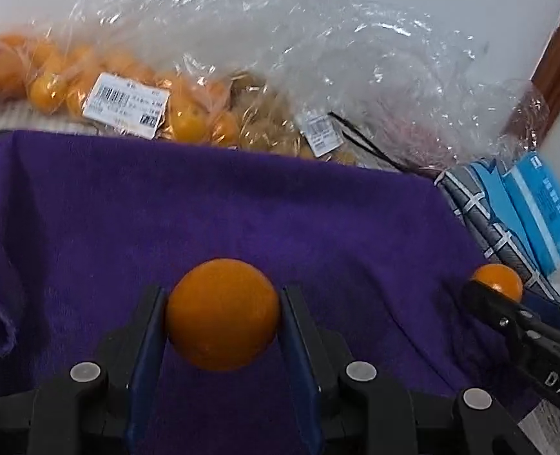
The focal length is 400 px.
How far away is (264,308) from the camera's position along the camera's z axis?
0.11 m

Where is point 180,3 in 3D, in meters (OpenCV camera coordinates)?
(-0.079, -0.188, 0.287)

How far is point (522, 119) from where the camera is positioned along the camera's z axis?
1.822 feet

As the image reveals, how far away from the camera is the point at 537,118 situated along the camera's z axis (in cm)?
53.3

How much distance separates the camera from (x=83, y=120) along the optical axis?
25.1 centimetres

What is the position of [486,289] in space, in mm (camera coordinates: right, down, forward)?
(118, 36, 202)

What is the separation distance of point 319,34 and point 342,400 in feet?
1.12

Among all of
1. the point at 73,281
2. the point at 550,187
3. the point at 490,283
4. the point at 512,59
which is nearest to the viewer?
the point at 73,281

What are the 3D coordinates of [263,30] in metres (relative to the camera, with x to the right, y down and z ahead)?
(-0.011, -0.173, 0.321)

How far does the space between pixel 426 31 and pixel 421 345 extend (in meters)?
0.28

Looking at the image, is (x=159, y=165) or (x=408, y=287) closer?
(x=159, y=165)

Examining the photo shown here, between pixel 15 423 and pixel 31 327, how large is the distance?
103 millimetres

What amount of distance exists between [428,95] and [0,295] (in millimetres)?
448

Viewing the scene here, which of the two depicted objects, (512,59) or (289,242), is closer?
(289,242)

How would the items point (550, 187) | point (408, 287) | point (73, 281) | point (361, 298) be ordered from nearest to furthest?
point (73, 281), point (361, 298), point (408, 287), point (550, 187)

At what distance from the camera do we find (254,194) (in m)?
0.26

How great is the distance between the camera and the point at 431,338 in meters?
0.24

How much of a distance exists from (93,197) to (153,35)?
0.16 meters

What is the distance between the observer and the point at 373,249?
0.927ft

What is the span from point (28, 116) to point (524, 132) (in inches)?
25.94

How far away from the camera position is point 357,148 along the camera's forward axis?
34.2 cm

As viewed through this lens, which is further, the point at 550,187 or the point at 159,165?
the point at 550,187

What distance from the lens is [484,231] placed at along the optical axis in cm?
30.7
